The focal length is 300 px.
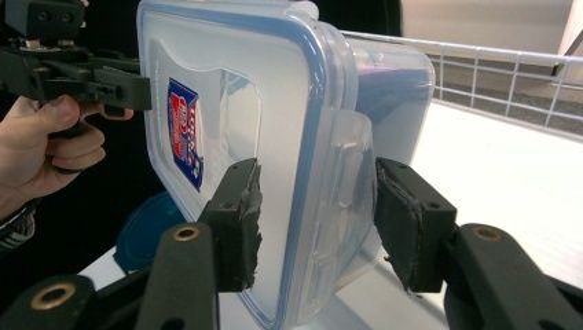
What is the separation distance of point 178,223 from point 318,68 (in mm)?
427

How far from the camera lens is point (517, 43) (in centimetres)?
142.7

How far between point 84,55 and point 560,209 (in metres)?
0.532

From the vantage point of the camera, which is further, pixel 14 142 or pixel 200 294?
pixel 14 142

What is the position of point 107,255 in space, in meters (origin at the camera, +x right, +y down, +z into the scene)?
(-0.332, 0.164, 0.539)

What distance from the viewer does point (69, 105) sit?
0.218m

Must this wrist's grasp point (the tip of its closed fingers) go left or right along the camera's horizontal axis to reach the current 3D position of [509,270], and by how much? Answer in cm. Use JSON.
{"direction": "right", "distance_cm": 3.2}

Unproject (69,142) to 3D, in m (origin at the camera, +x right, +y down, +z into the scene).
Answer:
(-0.197, -0.020, 0.264)

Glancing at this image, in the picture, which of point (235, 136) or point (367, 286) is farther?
point (367, 286)

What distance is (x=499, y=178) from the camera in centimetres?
41.2

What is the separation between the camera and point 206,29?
15.6 centimetres

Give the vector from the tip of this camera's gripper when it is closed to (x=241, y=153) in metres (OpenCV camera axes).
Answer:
(-0.033, -0.012, 0.035)

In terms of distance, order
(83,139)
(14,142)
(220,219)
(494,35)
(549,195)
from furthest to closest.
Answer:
(494,35) → (549,195) → (83,139) → (14,142) → (220,219)

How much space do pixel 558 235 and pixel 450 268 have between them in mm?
384

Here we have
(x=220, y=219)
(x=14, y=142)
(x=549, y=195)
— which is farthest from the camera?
(x=549, y=195)

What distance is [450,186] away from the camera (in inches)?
16.76

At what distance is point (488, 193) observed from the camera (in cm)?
40.0

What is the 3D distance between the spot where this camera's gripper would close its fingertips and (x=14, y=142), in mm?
252

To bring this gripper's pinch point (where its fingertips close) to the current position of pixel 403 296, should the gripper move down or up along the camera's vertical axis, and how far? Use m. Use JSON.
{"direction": "down", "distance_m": 0.141}

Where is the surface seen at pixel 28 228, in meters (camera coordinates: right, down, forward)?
(-0.268, 0.066, 0.303)

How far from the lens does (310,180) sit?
0.299ft

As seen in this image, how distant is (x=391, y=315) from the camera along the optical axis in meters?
0.323

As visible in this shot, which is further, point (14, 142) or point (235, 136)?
point (14, 142)

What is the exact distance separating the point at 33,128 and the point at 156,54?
108 mm

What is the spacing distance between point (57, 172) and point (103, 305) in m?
0.289

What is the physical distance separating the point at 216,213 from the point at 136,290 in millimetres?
22

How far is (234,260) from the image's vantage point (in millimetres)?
73
